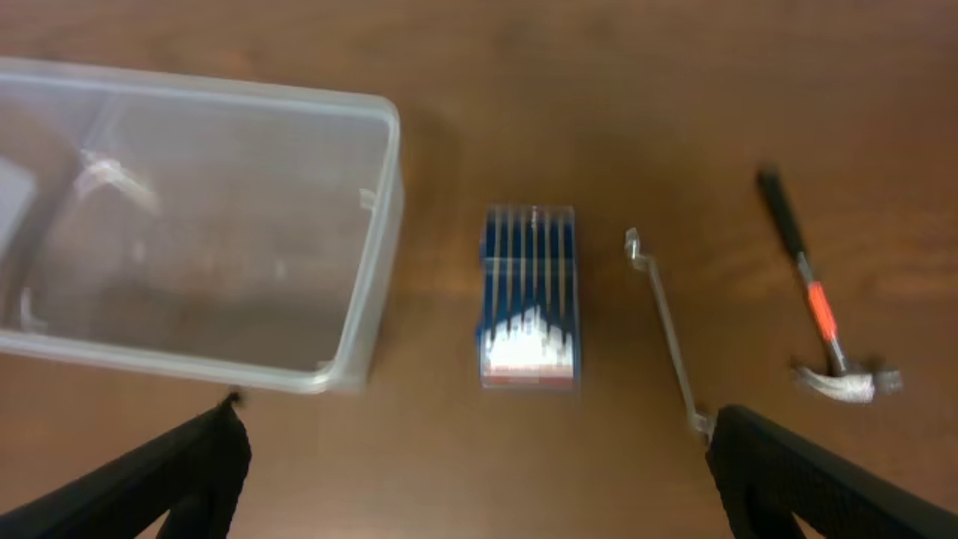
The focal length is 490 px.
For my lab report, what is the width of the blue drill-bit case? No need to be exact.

3 in

